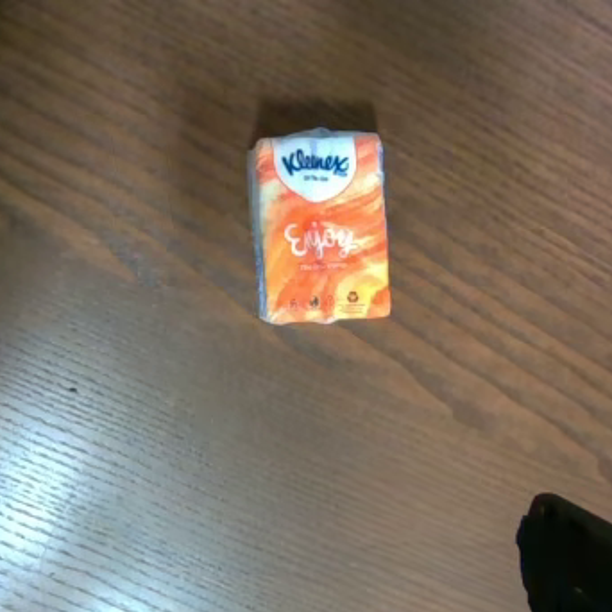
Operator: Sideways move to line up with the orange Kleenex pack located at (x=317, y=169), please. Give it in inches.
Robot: 1.4 in to the right, roughly.
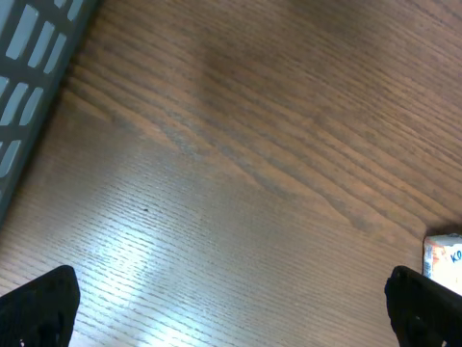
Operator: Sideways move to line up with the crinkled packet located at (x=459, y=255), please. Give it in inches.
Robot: 7.7 in to the right, roughly.
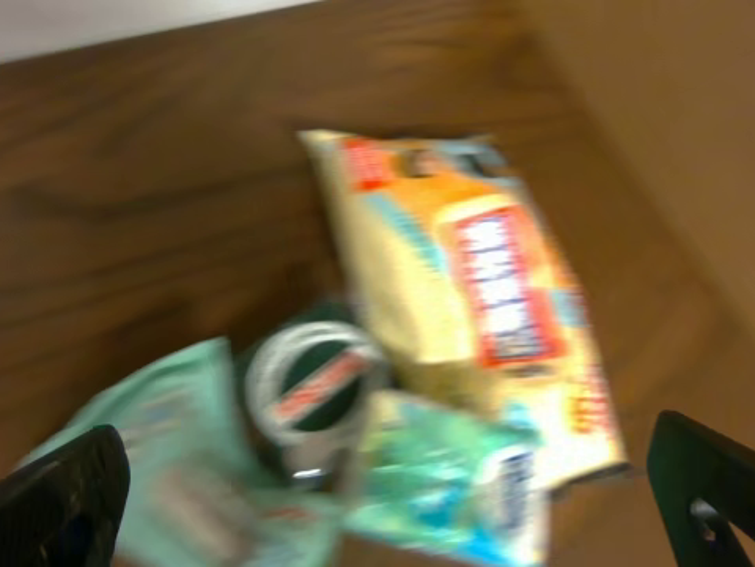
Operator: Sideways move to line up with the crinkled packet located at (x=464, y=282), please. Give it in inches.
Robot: 1.6 in to the right, roughly.
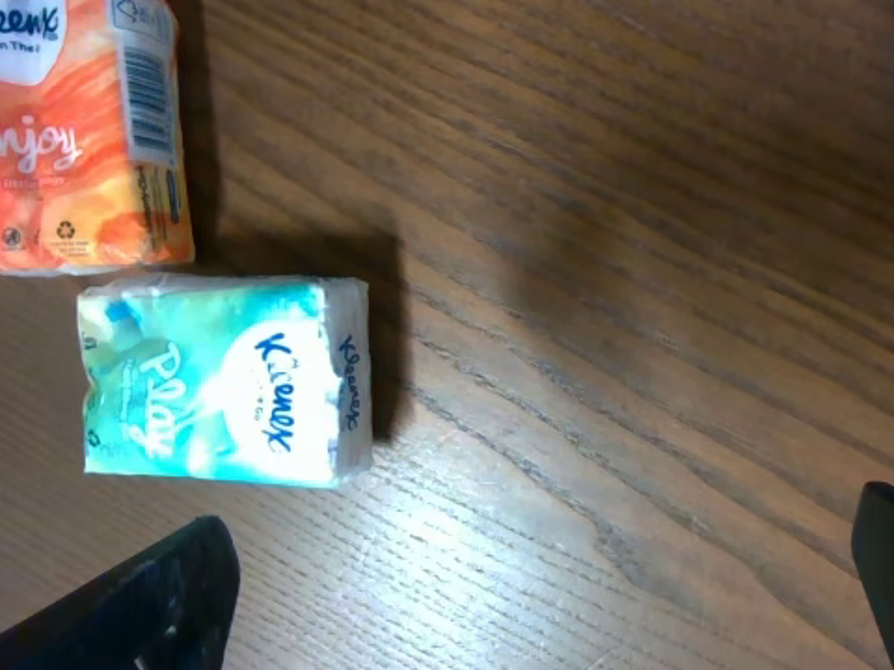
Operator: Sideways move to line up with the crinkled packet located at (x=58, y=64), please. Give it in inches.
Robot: 4.7 in to the left, roughly.
